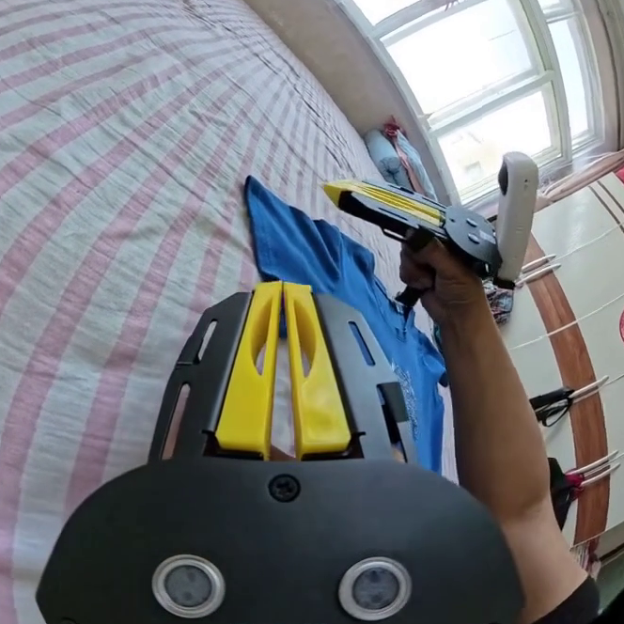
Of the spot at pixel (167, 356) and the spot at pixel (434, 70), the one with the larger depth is the spot at pixel (434, 70).
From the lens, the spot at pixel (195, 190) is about 0.219m away.
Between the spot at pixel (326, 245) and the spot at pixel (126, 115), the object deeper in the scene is the spot at pixel (326, 245).
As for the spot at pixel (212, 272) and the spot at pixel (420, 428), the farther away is the spot at pixel (420, 428).
